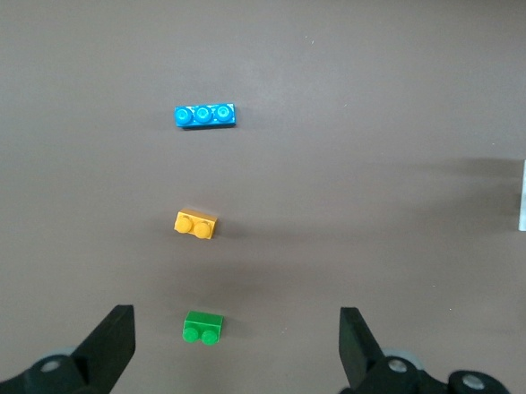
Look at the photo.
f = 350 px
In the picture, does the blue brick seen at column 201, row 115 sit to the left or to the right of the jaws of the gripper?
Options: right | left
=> left
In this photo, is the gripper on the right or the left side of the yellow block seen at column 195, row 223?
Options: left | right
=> right
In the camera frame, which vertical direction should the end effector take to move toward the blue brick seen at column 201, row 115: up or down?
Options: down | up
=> up
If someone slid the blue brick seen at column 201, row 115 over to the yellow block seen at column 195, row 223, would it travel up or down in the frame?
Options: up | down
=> down
